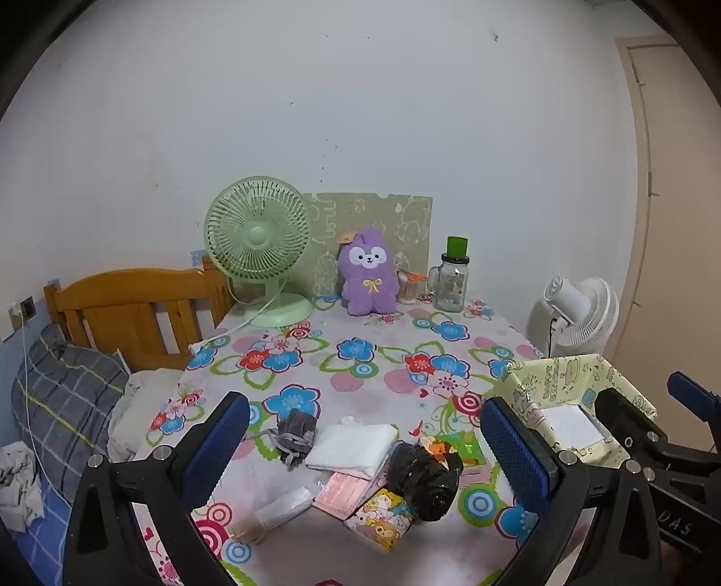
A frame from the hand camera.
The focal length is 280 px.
range to the spot at <157, 144> (metres) ... 0.52
camera-to-spot at <490, 367> distance (metres) ... 0.47
the spot at <213, 149> range from camera (metres) ... 0.57
estimated 3D distance, the spot at <157, 144> to the spot at <421, 361> (metres) ... 0.91
depth reading for the spot at <458, 148> (metres) ... 0.65
sensor-to-spot at <421, 361> distance (metres) ... 0.49
